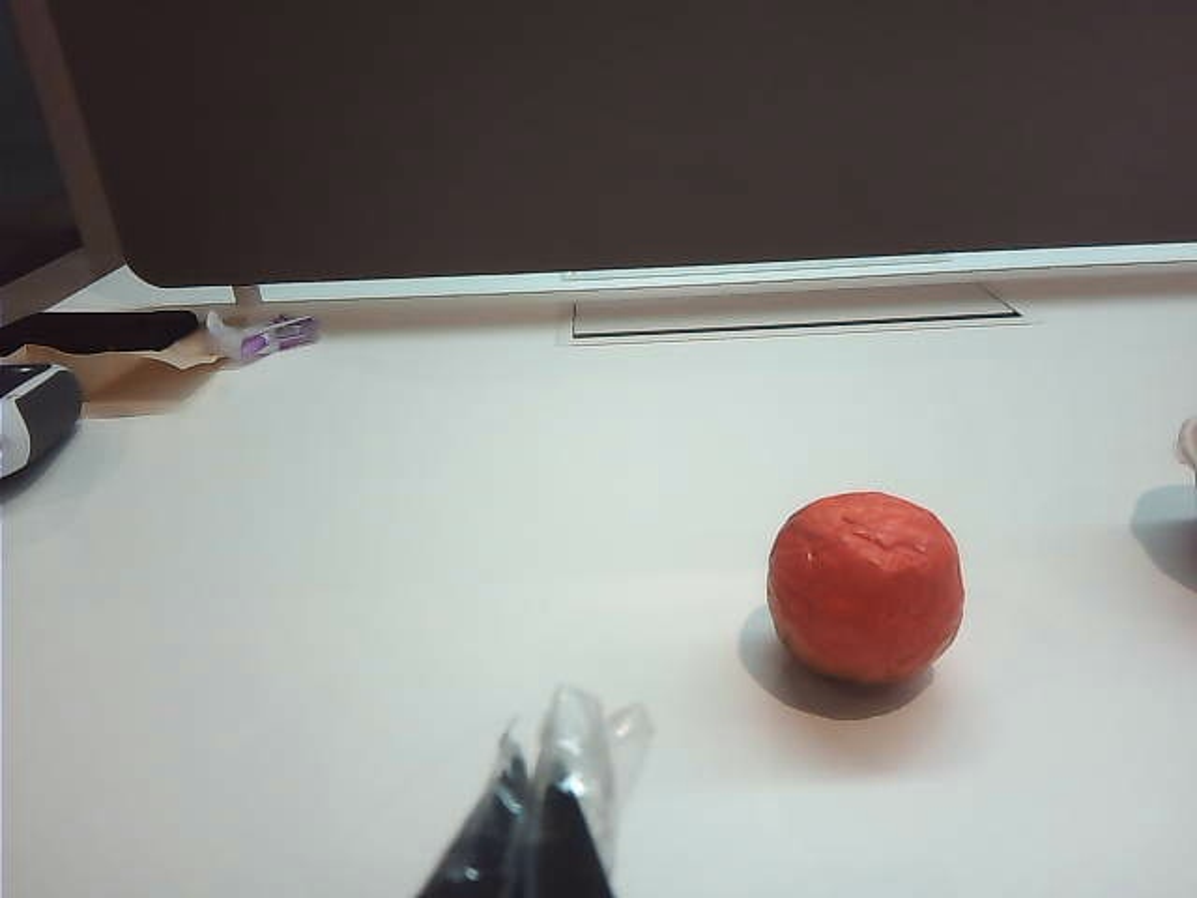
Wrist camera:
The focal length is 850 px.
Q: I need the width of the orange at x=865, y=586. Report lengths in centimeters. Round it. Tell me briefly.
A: Somewhere near 7 cm.
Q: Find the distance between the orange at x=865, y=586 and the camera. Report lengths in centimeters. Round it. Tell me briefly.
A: Maybe 30 cm.
